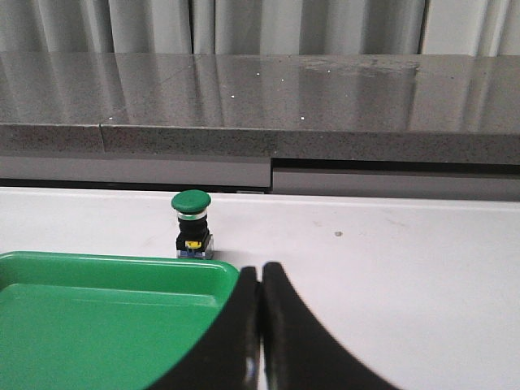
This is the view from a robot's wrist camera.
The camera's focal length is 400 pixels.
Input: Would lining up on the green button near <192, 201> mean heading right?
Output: No
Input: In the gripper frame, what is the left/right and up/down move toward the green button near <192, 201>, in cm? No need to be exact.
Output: 7 centimeters to the left, 8 centimeters down
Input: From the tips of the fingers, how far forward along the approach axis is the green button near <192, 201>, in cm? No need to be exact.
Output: 26 centimeters
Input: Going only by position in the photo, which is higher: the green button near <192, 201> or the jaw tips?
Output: The green button near <192, 201>
